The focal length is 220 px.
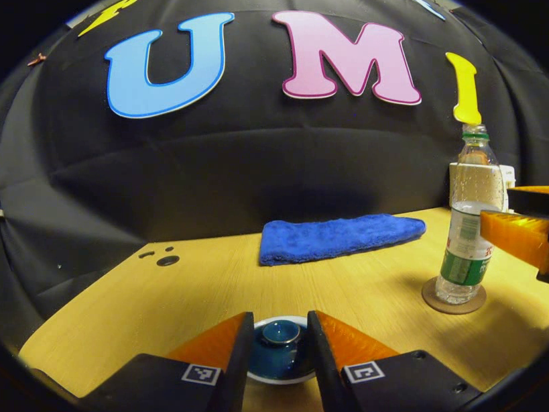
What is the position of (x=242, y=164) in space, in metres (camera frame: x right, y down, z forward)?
(-0.071, -0.105, 0.467)

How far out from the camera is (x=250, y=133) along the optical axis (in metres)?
0.436

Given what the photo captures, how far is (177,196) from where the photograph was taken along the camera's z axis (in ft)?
1.617

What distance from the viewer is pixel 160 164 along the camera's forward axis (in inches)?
17.49

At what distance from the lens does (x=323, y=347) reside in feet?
0.301

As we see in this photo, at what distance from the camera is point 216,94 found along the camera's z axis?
0.391m

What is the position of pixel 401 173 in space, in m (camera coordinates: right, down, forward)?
(0.336, -0.102, 0.499)

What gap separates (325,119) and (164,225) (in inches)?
19.73

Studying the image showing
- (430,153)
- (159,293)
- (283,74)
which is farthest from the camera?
(430,153)

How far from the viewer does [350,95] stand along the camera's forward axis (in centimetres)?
41.1

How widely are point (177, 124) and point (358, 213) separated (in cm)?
50.7

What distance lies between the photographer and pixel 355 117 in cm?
43.3

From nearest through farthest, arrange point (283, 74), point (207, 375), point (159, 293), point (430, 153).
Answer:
point (207, 375), point (159, 293), point (283, 74), point (430, 153)

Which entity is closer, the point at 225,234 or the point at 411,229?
the point at 411,229

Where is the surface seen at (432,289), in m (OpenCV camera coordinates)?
(0.210, 0.122, 0.208)

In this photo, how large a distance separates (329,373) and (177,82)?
540mm

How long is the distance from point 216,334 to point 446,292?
9.92 inches

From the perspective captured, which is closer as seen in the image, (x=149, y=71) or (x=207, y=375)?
(x=207, y=375)

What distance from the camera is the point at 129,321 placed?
0.698 ft

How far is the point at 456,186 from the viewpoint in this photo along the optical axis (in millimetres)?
174

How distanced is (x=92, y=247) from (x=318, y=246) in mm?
665

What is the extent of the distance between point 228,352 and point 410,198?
2.047 feet
